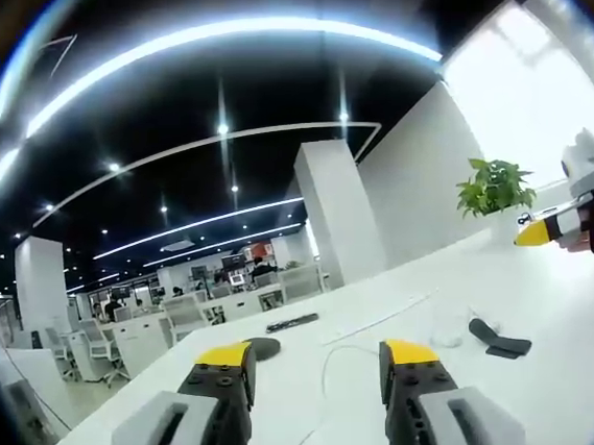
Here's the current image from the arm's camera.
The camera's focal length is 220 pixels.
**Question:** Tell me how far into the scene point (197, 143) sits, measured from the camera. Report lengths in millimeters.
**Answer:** 2396 millimeters

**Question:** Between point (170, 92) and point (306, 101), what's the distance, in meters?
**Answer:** 1.474 meters

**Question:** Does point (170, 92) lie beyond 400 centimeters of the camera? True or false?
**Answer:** false

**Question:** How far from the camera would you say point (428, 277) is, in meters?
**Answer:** 0.527 meters

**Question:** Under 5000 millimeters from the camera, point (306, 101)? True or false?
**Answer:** true

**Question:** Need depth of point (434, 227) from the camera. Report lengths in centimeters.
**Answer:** 225.0 centimeters

